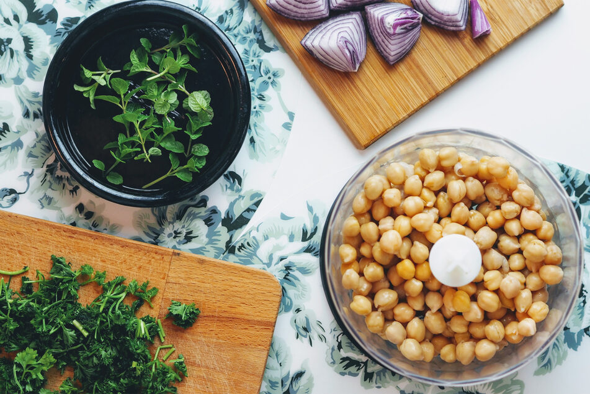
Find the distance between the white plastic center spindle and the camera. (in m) Around 0.465 m
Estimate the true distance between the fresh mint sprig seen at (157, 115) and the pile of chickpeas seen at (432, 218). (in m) Around 0.191 m
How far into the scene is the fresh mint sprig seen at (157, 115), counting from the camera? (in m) Around 0.522 m
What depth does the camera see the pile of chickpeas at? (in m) Around 0.490 m
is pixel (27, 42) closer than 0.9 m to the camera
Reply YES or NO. YES
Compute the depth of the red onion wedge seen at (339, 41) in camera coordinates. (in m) Around 0.513 m
